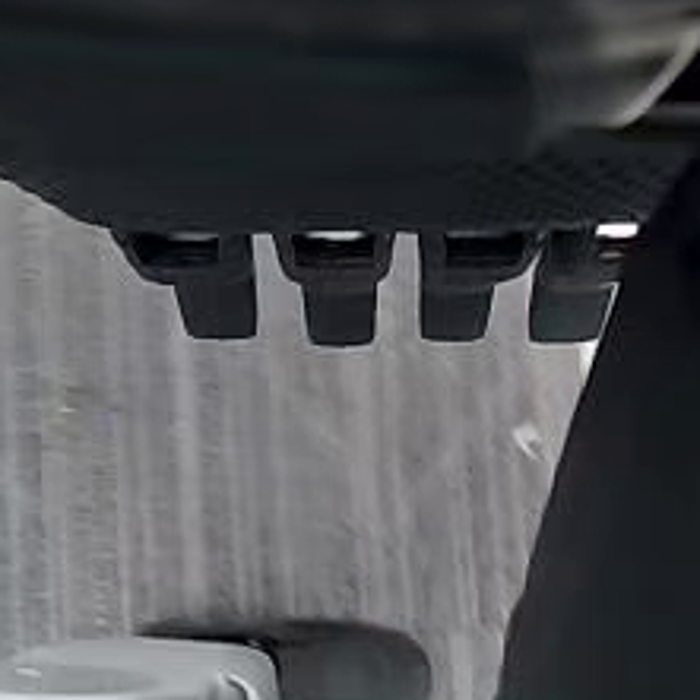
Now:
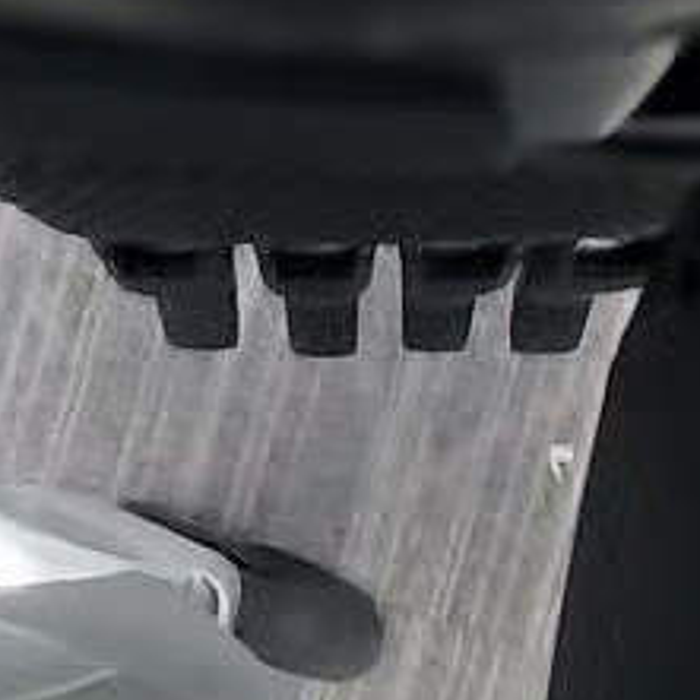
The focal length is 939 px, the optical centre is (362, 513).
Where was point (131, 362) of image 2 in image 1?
[100, 497]
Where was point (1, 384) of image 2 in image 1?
out of view
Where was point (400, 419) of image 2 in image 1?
[369, 457]
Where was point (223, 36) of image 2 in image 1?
on the gripper
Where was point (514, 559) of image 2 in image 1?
[522, 545]
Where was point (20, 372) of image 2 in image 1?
out of view
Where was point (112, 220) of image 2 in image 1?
on the gripper
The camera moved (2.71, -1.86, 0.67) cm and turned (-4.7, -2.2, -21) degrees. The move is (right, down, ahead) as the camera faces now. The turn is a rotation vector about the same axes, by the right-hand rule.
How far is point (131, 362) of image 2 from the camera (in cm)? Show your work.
In image 1: (100, 497)
Lens distortion: small
Without the rotation = (100, 497) rotated by (4.7, 2.2, 21) degrees = (173, 335)
Parallax in x = 173 − 131 = 42 px
Pixels from centre = 173 − 362 = -189 px
Depth = (focal length × move right − pixels from centre × move ahead) / parallax = (939 × 2.71 − (-189) × 0.67) / 42 = (2544.69 − (-126.63)) / 42 = 2671.32 / 42 = 63.6 cm
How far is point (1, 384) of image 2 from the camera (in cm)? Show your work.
In image 1: out of view, so can't triangulate
Estimated depth ≈ 62.0 cm
